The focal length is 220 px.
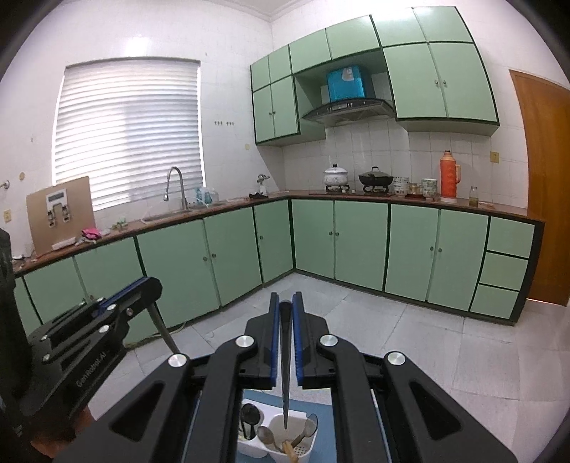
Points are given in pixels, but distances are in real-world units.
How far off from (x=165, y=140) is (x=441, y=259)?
2.42m

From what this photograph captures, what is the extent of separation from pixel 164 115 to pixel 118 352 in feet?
7.06

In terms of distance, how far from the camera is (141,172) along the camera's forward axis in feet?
4.94

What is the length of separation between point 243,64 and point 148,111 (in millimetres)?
1327

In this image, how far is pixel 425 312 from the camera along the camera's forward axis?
1338 mm

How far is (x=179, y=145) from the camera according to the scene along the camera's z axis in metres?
1.71

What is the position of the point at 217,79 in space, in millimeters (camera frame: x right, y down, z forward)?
(-731, -1761, 1800)

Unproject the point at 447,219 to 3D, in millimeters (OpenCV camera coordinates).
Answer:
(1058, -150, 1134)

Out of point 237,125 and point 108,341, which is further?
point 237,125

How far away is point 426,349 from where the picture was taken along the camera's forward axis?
100.1 centimetres

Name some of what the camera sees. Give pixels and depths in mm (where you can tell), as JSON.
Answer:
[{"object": "blue mat", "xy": [322, 409], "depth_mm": 368}, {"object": "holder", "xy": [247, 449]}, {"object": "stove", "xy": [376, 189]}, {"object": "tiled floor", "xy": [409, 338], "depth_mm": 1132}, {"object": "orange thermos", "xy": [449, 177], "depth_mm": 1104}, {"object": "sink", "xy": [167, 214]}]

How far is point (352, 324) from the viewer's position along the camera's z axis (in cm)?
137.8

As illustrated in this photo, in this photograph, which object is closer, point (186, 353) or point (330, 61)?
point (186, 353)

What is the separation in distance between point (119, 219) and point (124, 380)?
115.6 centimetres

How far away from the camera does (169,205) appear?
1751 mm

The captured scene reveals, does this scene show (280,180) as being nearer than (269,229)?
No

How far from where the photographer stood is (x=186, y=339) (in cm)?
130.9

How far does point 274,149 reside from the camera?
2.56m
